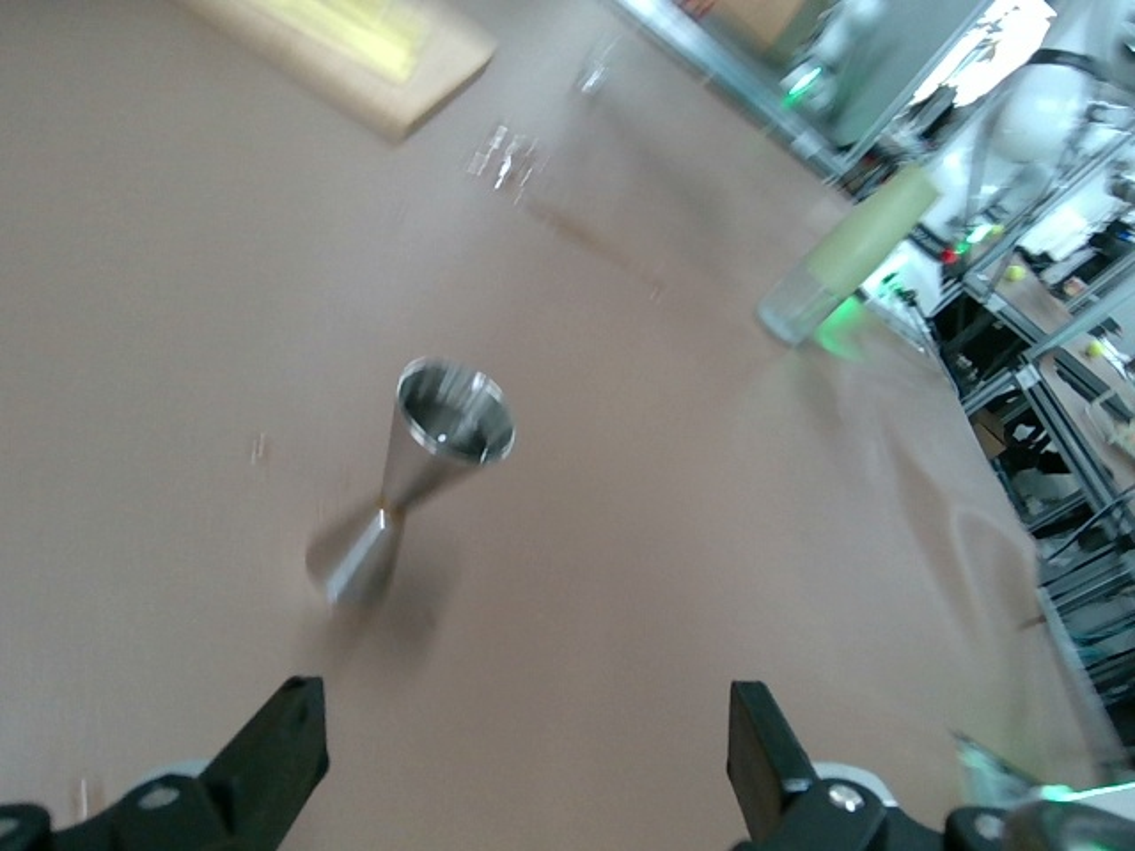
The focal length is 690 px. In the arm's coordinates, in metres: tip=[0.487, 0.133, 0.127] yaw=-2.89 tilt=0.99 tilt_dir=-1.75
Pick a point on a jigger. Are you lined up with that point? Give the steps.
Jigger: at (467, 444)
Spot straight below the gripper: (342, 833)
Gap right in the picture ~ -0.006 m, after correcting for the viewing angle (in raw pixels, the point is right of the landing spot)
Gap up in the picture ~ 0.117 m
Picture right, in the arm's axes = (cos(yaw), sin(yaw)) = (cos(-2.89), sin(-2.89)) = (-0.969, -0.249)
Picture up, in the arm's axes = (-sin(yaw), cos(yaw)) = (0.249, -0.969)
Move = gap right * picture right + gap up * picture up = -0.006 * (-0.969, -0.249) + 0.117 * (0.249, -0.969) = (0.035, -0.112) m
Goal = tip + move = (0.487, 0.133) + (0.035, -0.112) = (0.522, 0.021) m
Length of the move = sqrt(0.035**2 + (-0.112)**2) = 0.117 m
Lined up (within 0.02 m)? 0.117 >= 0.02, so no
